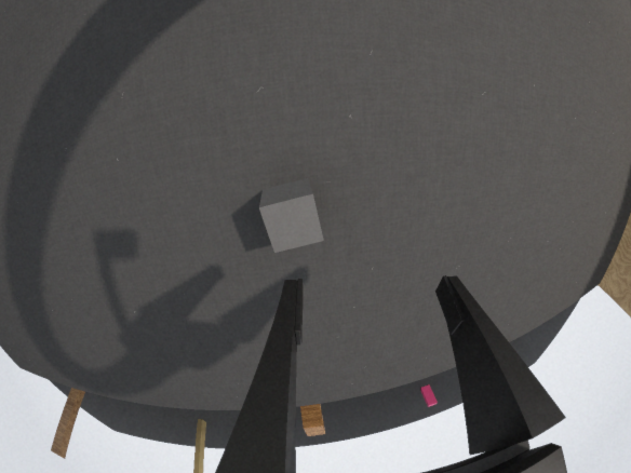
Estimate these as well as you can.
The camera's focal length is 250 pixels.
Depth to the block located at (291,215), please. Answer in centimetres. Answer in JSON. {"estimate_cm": 15.8}
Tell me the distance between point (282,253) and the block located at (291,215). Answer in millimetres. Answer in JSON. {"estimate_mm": 62}
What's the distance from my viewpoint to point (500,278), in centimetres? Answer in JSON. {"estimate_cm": 27.8}
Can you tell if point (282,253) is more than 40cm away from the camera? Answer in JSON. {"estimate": false}
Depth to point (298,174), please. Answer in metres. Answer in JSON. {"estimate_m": 0.180}
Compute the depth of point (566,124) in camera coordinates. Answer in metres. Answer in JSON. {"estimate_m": 0.175}
